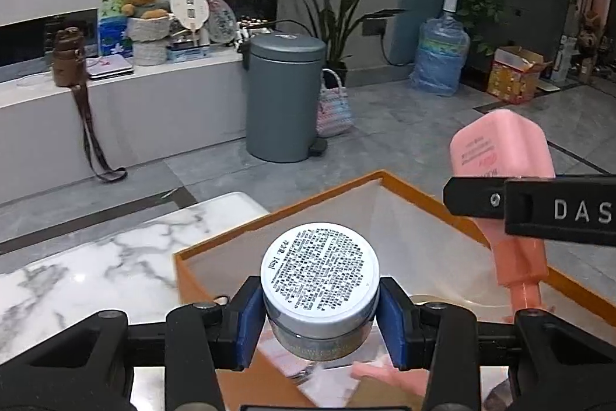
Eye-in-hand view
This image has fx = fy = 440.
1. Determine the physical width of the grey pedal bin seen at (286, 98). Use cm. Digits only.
24.0
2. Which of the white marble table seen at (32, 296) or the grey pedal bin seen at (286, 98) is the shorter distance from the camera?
white marble table
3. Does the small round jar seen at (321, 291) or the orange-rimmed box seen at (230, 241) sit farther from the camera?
orange-rimmed box
